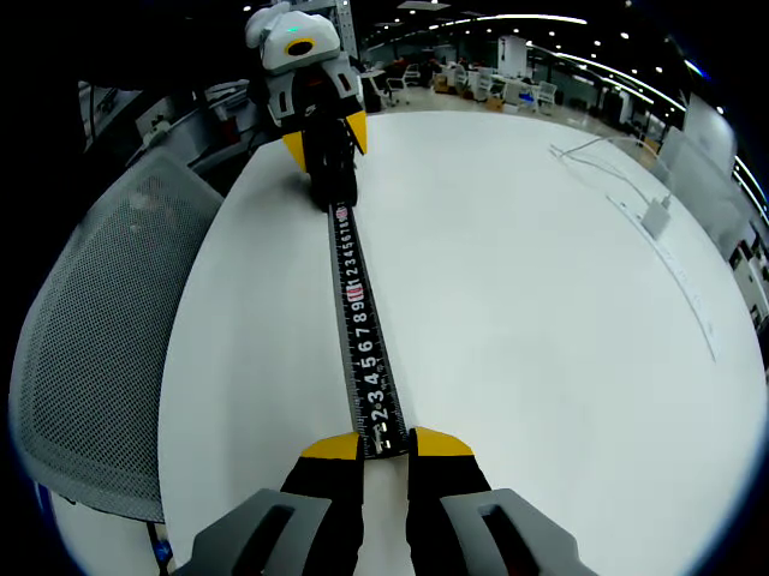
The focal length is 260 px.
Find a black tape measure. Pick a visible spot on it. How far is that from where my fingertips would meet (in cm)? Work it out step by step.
Where the fingertips would meet: at (395, 421), depth ≈ 12.5 cm
Black tape measure: at (375, 407), depth ≈ 11.9 cm
Ahead = object depth - fingertip depth = 11.9 - 12.5 = -0.6 cm
Right of the fingertips ≈ -1.0 cm
Down from the fingertips ≈ -1.1 cm
Distance = √(ahead² + right² + down²) = √((-0.6)² + (-1.0)² + (-1.1)²) = 1.6 cm
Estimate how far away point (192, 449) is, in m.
0.118
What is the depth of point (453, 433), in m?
0.121
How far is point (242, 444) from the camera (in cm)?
12.3
